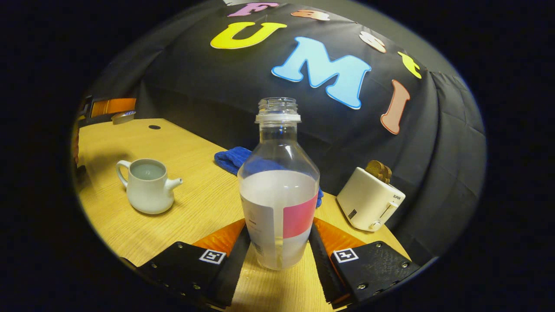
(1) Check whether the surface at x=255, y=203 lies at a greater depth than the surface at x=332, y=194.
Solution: Nope
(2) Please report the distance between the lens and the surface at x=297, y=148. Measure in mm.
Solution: 89 millimeters
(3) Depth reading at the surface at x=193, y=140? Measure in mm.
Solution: 475 millimeters
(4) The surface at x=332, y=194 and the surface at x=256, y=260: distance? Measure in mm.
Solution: 476 millimeters
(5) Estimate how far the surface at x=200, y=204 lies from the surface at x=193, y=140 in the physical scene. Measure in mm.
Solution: 386 millimeters
